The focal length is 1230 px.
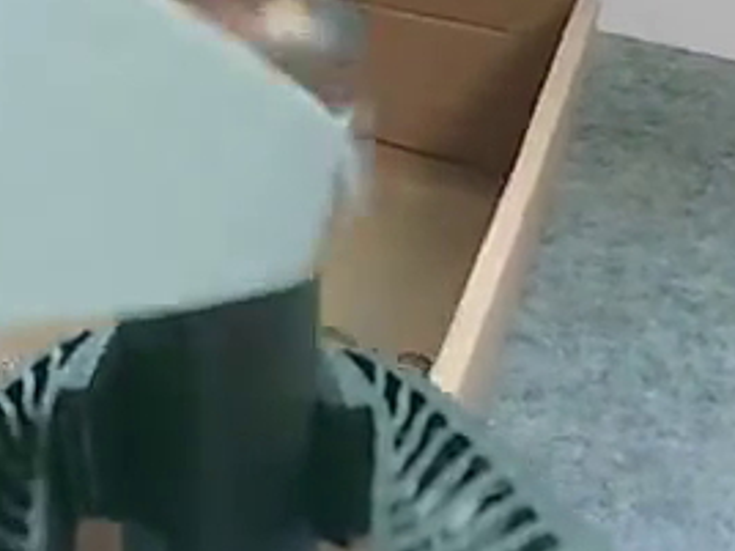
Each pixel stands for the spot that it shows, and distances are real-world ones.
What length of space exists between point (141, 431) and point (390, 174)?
275mm

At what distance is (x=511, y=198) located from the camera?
0.264 meters

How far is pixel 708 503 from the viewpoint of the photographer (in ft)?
0.964

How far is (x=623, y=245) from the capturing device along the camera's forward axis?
36.3 centimetres

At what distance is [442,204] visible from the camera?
0.375 metres

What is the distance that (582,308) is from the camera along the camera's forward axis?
0.342 meters

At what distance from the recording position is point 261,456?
0.376ft

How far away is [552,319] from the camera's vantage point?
337mm

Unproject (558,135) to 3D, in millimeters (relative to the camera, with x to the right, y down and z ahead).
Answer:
(48, -35, 306)

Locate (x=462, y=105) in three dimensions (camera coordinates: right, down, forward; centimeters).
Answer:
(2.9, -5.2, 37.5)

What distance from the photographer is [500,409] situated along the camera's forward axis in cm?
31.0

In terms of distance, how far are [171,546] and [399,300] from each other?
0.225 meters

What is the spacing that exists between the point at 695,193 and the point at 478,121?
72 mm

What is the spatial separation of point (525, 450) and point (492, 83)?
0.388 feet

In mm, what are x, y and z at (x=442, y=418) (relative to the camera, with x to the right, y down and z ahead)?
(7, 13, 112)

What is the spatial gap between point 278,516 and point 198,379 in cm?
1.7

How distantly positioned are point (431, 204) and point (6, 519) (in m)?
0.283

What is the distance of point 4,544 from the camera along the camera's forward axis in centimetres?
9.6
